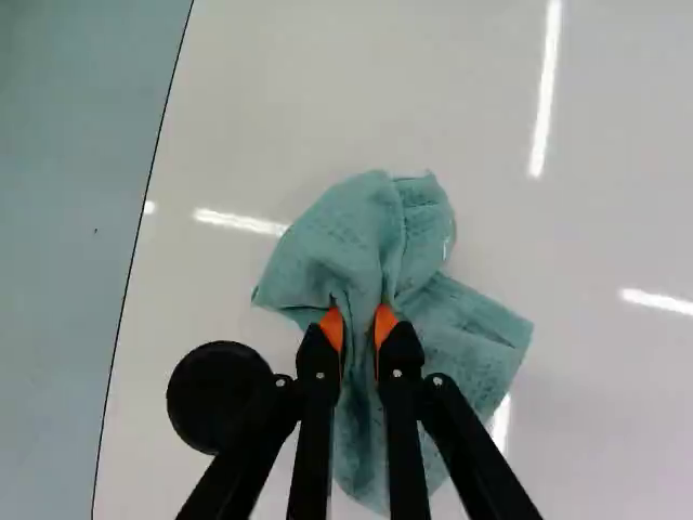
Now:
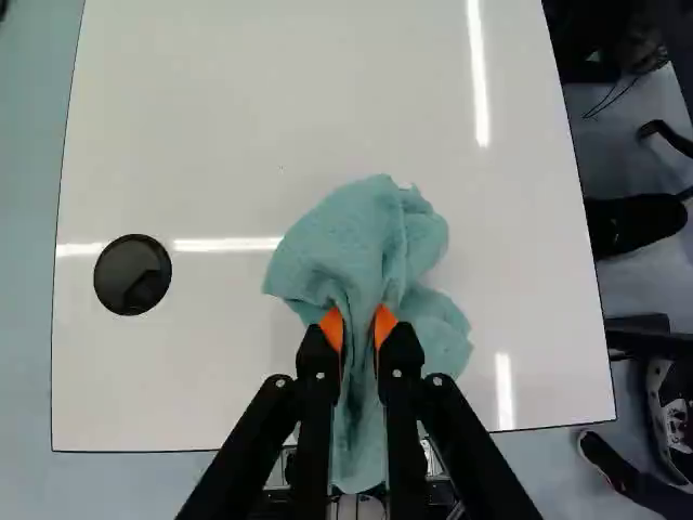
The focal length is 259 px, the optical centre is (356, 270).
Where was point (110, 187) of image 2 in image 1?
[208, 266]
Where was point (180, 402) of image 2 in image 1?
out of view
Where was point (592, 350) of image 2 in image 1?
out of view
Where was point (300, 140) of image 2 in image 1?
[481, 257]
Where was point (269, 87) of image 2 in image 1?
[449, 169]
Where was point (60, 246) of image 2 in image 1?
[125, 332]
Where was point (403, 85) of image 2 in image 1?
[631, 207]
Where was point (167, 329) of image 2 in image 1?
hidden
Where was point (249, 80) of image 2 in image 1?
[423, 154]
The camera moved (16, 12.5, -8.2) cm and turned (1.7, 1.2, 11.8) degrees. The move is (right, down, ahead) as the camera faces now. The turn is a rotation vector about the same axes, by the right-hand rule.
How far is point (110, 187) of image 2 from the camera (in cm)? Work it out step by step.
Match in image 1: (208, 266)
Lens distortion: small
Without the rotation = (208, 266) rotated by (-1.7, -1.2, -11.8) degrees = (204, 305)
Disparity in y = 305 - 187 = 118 px
Pixels from centre = 305 - 270 = 35 px
Depth = (focal length * move down - pixels from centre * move ahead) / disparity = (259 * 12.5 - 35 * (-8.2)) / 118 = (3237.5 - (-287)) / 118 = 3524.5 / 118 = 29.9 cm
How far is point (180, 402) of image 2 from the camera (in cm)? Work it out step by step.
Match in image 1: out of view, so can't triangulate
Depth by eye ~ 27.0 cm
